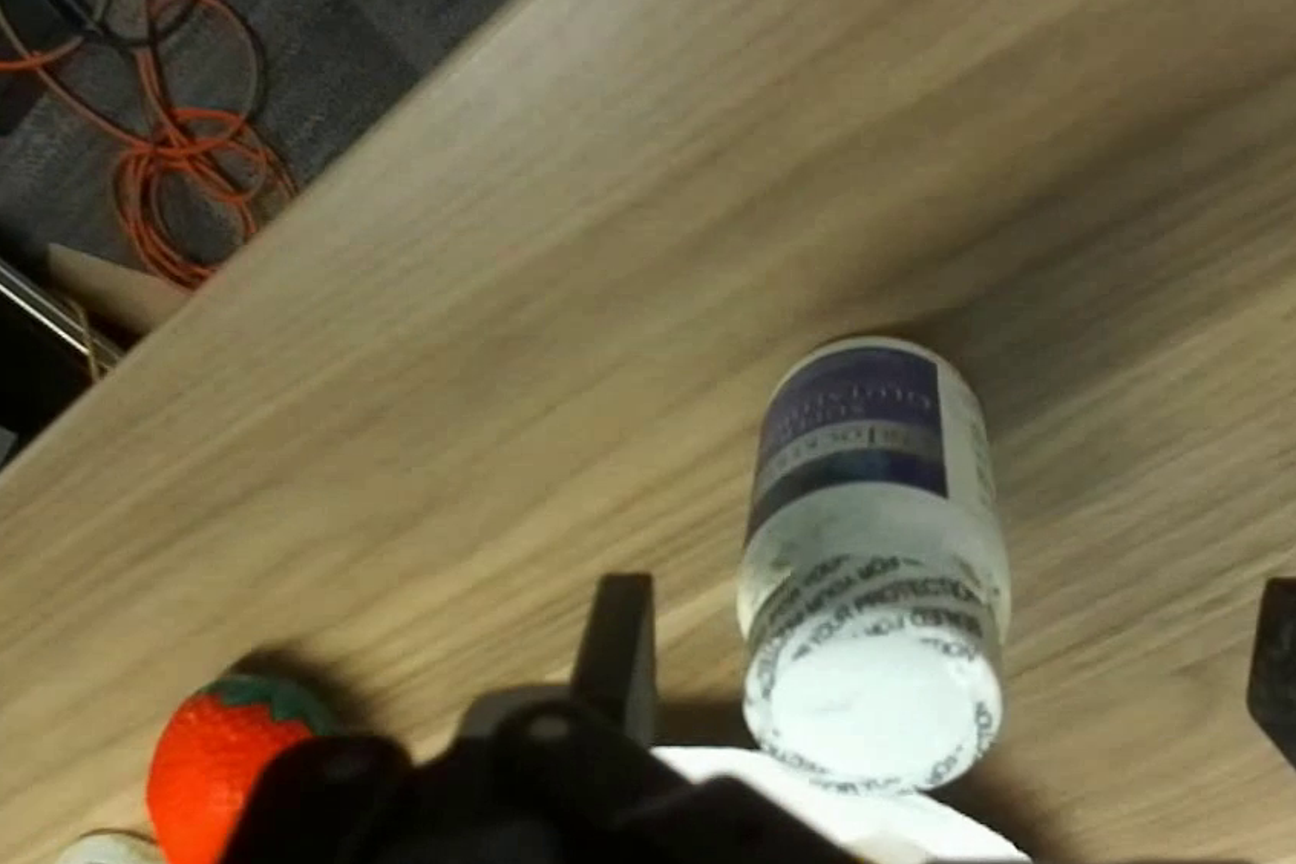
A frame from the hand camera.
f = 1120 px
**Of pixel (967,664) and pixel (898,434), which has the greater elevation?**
Pixel (967,664)

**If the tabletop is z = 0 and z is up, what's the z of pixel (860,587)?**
8 cm

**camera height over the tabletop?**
21 cm

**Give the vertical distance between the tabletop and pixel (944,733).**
8 cm

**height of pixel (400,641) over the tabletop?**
0 cm

